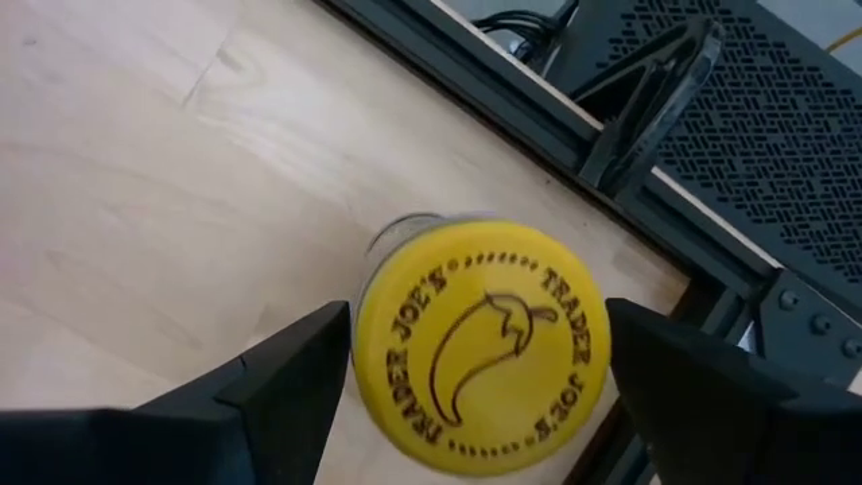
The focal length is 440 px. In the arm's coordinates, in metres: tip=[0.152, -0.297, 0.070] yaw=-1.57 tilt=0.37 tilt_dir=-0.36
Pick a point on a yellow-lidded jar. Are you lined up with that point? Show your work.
Yellow-lidded jar: pixel (482, 334)
Where the gripper would land: (476, 318)
Offset right in the image ≈ -0.005 m
Offset up in the image ≈ 0.002 m
Image right, in the arm's axes = (cos(yaw), sin(yaw)) = (cos(-1.57), sin(-1.57)) = (0.001, -1.000)
Image up, in the arm's axes = (-sin(yaw), cos(yaw)) = (1.000, 0.001)
Move = offset right × image right + offset up × image up = -0.005 × (0.001, -1.000) + 0.002 × (1.000, 0.001) = (0.002, 0.005) m
New position = tip + move = (0.152, -0.297) + (0.002, 0.005) = (0.154, -0.292) m
Distance to move = √(0.002² + 0.005²) = 0.005 m
Lined up (within 0.02 m)? 0.005 < 0.02, so yes
